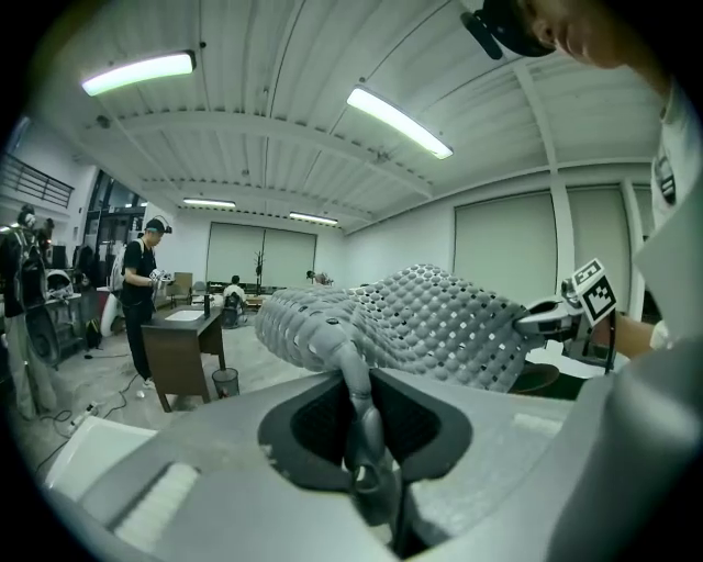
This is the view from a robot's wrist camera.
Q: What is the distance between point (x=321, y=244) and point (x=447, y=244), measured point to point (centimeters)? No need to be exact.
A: Around 345 cm.
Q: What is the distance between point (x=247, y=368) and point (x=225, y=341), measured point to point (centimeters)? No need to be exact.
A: Around 98 cm.
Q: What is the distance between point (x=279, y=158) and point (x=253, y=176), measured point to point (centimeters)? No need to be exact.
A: Around 82 cm.
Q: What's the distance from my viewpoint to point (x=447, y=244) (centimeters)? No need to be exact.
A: Point (x=447, y=244) sits about 249 cm away.
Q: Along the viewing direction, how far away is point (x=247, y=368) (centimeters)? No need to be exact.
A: Maybe 167 cm.
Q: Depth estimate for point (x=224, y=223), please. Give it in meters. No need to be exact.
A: 3.68 m.
